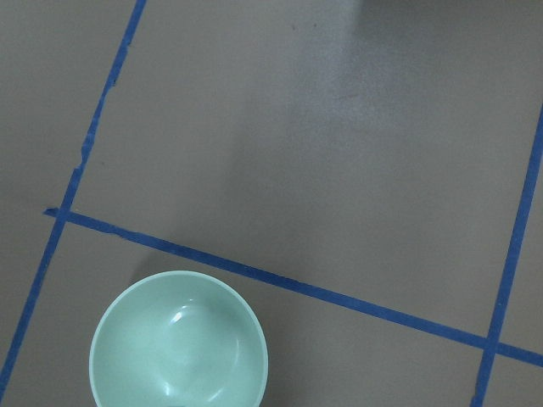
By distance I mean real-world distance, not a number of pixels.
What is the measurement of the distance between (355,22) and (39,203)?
13.55 inches

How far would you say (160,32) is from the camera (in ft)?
1.258

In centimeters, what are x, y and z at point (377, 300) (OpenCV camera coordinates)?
(9.1, 8.6, 34.2)

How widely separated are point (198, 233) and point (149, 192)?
0.060 meters

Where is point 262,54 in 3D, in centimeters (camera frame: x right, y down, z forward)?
(-1.0, -14.1, 37.5)

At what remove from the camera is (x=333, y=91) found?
367 mm

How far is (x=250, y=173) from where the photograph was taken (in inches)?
14.24

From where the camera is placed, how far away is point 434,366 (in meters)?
0.333

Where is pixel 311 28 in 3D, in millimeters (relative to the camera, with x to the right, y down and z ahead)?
(38, -167, 376)

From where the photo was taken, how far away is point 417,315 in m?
0.339

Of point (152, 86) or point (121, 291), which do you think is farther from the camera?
point (152, 86)

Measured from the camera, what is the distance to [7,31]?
0.392 meters

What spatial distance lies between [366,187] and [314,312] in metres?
0.120

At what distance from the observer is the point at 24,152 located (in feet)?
1.231

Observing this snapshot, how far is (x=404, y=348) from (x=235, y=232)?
177 millimetres

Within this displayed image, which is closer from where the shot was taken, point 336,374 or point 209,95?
point 336,374

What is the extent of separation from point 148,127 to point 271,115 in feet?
0.387

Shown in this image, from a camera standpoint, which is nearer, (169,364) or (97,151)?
(169,364)

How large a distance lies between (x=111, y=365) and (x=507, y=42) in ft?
1.469

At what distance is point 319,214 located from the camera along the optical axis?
0.354 meters

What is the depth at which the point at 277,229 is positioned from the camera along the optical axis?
0.354 metres
